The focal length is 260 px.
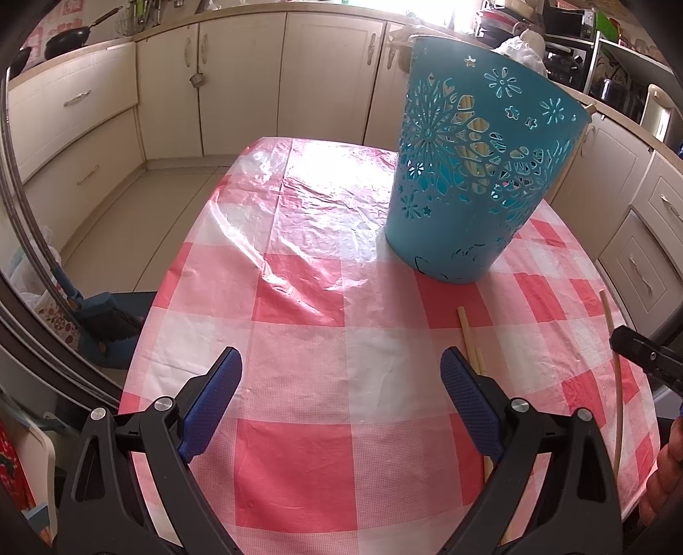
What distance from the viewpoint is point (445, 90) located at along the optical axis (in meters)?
0.103

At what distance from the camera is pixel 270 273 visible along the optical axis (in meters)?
0.170

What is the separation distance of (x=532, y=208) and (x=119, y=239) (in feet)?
3.758

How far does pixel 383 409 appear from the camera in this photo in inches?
4.80

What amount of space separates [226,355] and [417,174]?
0.148 metres

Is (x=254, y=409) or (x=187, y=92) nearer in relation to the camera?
(x=254, y=409)

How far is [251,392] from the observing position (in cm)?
11.7

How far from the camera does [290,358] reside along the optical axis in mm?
134

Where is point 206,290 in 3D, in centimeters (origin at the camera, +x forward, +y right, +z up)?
(15.2, -8.5, -0.8)

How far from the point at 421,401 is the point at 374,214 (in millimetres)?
166

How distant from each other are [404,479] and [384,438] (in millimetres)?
25

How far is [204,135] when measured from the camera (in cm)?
96.3

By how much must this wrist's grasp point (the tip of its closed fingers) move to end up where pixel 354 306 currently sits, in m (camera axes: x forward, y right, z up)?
(0.033, 0.009, 0.017)

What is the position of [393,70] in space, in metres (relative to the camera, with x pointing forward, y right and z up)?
(0.763, 0.208, 0.796)

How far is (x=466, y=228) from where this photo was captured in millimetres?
150

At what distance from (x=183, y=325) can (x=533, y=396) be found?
0.231 m

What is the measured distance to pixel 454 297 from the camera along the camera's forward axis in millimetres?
182

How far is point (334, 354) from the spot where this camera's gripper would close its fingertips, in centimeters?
1.2

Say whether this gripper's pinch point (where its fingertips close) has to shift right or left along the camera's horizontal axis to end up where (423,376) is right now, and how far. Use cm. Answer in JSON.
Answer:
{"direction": "right", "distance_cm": 4.8}

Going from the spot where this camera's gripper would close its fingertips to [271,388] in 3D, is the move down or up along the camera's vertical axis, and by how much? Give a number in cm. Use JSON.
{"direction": "down", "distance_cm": 2.1}

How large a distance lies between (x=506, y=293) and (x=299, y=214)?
7.53 inches

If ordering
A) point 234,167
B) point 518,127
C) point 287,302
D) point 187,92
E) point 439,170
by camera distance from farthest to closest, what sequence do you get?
point 187,92, point 234,167, point 287,302, point 439,170, point 518,127

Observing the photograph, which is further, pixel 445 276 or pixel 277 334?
pixel 445 276

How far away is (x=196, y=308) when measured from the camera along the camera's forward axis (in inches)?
5.62

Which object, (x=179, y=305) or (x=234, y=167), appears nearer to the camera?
(x=179, y=305)

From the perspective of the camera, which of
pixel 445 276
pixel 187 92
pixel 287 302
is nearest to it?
pixel 287 302

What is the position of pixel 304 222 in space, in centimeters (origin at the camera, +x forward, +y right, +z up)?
(21.2, -2.9, 4.5)
